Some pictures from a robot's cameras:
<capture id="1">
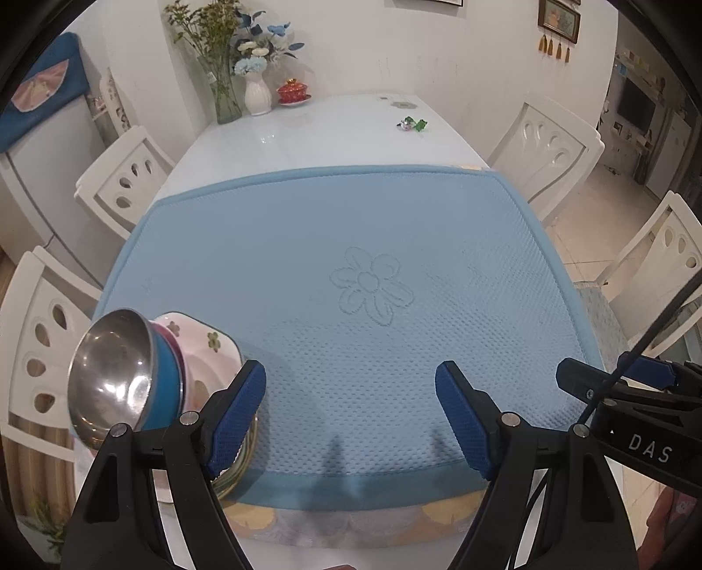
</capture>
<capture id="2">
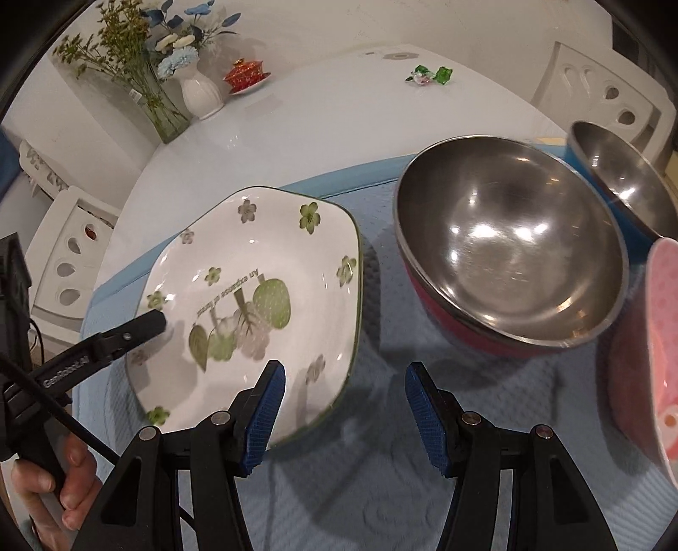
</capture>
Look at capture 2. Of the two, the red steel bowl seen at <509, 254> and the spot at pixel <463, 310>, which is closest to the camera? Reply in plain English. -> The spot at pixel <463, 310> is closer to the camera.
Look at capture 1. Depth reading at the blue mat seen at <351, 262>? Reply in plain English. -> Approximately 33.1 centimeters.
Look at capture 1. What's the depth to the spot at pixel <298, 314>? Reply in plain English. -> Maybe 29.5 centimeters.
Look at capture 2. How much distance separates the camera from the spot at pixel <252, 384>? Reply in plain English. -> Roughly 14.9 centimeters.
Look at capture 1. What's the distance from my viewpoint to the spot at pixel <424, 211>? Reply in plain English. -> Estimated at 38.0 centimeters.
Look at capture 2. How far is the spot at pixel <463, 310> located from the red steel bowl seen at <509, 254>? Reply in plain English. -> Approximately 7.7 centimeters.
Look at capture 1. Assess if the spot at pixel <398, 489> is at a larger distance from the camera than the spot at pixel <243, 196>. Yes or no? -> No.
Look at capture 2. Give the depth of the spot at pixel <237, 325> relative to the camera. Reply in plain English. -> Approximately 16.9 centimeters.
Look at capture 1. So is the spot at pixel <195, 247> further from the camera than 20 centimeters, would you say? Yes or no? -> Yes.
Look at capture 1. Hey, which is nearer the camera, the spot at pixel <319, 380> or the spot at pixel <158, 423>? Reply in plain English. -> The nearer one is the spot at pixel <158, 423>.
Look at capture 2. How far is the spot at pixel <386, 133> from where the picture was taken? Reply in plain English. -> It's roughly 23.7 centimeters from the lens.
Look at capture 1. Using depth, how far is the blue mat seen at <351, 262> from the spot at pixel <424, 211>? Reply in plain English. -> About 14.7 centimeters, straight-line.
